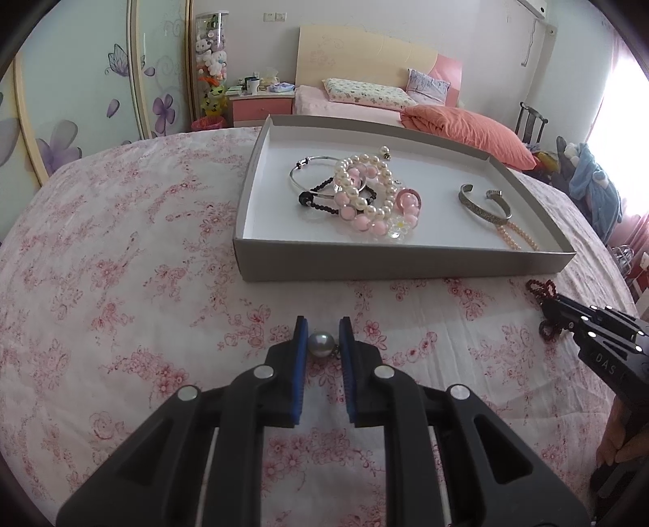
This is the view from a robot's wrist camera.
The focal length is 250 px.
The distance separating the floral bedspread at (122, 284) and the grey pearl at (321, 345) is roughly 13.9cm.
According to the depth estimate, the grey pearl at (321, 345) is 11.6cm from the camera.
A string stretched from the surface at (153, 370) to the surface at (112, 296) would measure 6.4cm.
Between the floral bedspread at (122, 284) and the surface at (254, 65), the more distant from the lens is the surface at (254, 65).
